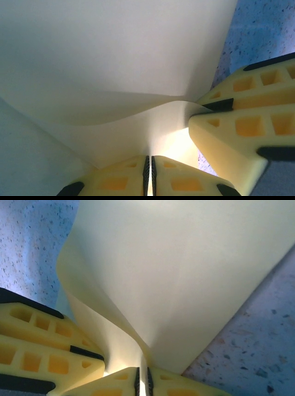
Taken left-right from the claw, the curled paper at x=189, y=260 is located 1.6 cm to the right.
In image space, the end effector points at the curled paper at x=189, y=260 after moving up.
